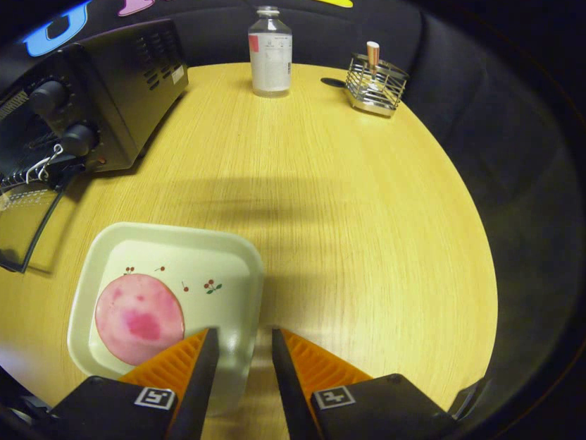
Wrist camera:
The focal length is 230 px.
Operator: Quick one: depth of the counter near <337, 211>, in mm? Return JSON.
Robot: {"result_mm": 206}
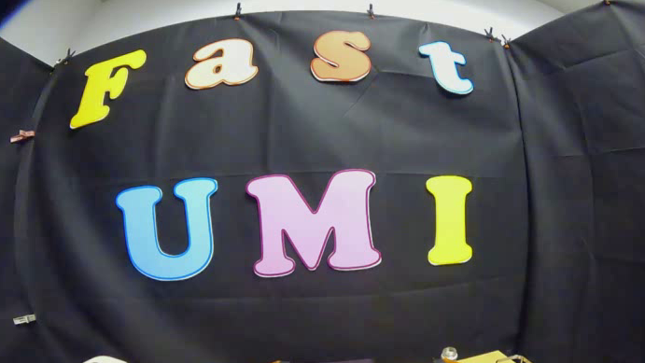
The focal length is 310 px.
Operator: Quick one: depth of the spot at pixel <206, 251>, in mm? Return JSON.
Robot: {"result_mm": 801}
